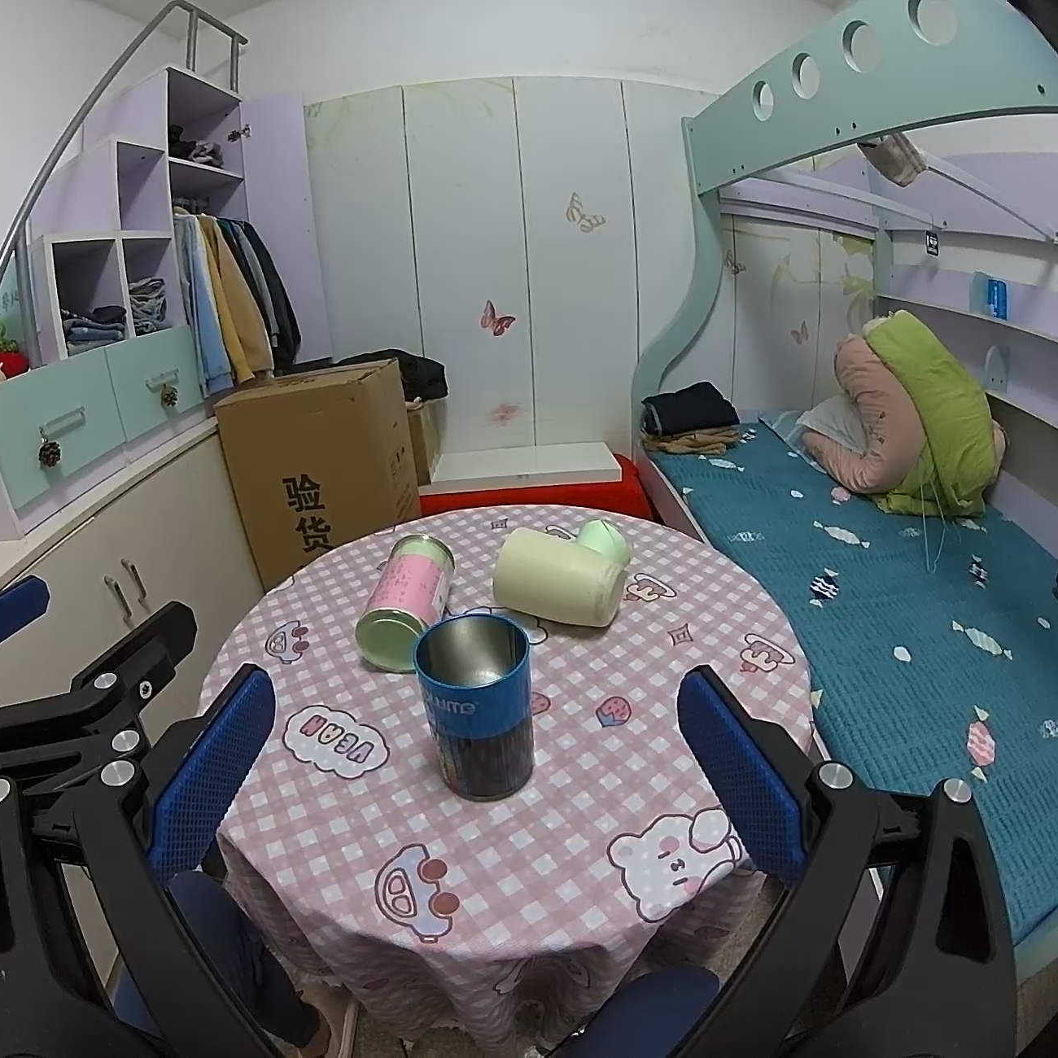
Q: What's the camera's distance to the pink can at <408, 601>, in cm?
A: The pink can at <408, 601> sits about 40.8 centimeters away.
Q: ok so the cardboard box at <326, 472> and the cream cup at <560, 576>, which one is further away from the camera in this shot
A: I think the cardboard box.
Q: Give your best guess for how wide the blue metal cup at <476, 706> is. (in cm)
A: About 5.9 centimeters, judging by the image.
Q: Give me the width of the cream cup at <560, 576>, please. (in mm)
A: Something like 71 millimeters.
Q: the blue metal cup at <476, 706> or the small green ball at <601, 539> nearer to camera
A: That would be the blue metal cup.
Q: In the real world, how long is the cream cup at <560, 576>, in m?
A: That's around 0.113 meters.
